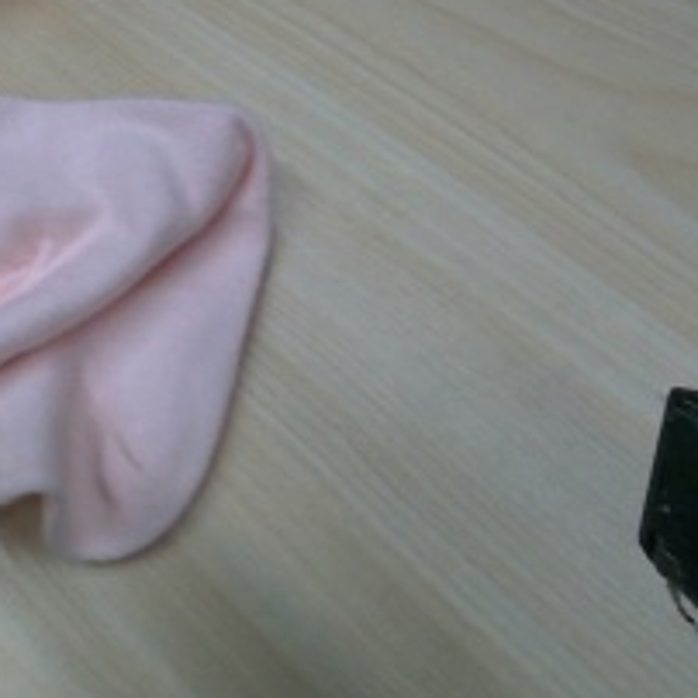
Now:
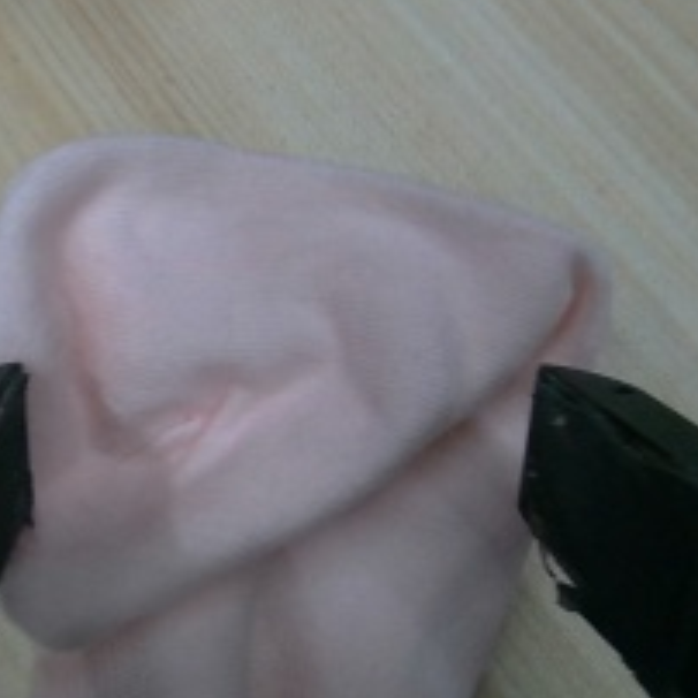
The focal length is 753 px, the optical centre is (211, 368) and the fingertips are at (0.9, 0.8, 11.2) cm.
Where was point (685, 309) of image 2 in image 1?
[349, 162]
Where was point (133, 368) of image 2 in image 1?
out of view
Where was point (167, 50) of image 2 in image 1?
out of view
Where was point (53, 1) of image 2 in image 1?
out of view
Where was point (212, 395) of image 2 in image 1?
[30, 249]
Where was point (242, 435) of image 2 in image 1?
[52, 270]
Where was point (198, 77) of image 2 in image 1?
[16, 90]
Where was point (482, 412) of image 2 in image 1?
[207, 233]
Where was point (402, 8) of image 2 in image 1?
[148, 34]
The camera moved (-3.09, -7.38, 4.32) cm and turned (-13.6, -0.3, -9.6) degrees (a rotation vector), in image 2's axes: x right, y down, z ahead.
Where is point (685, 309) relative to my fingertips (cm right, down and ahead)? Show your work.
Same point in image 1: (349, 162)
Lens distortion: small
Corrected for the turn = (349, 162) rotated by (13.6, 0.3, 9.6) degrees = (418, -17)
Shift in y = -17 - 309 = -326 px
Pixels from centre = -17 - 368 = -385 px
Depth = (focal length * move down - pixels from centre * move ahead) / shift = (753 * (-7.38) - (-385) * 4.32) / (-326) = (-5557.14 - (-1663.2)) / (-326) = -3893.94 / (-326) = 11.9 cm
Right of the camera = (x - centre x) * depth / focal length = (685 - 211) * 11.9 / 753 = 7.5 cm
Down from the camera = (y - centre y) * depth / focal length = (309 - 368) * 11.9 / 753 = -0.9 cm
Offset = (right, down, depth) - fingertips = (7.5, -0.9, 11.9) - (0.9, 0.8, 11.2) = (6.6, -1.7, 0.7) cm
Between the fingers? no
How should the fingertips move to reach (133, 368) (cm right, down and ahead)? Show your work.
Same point in image 1: out of view, so can't triangulate
Depth: about 10.1 cm
Right of the camera = (x - centre x) * depth / focal length = (133 - 211) * 10.1 / 753 = -1.0 cm
Down from the camera = (y - centre y) * depth / focal length = (368 - 368) * 10.1 / 753 = 0.0 cm
Offset = (right, down, depth) - fingertips = (-1.0, 0.0, 10.1) - (0.9, 0.8, 11.2) = (-1.9, -0.8, -1.1) cm
Between the fingers? maybe
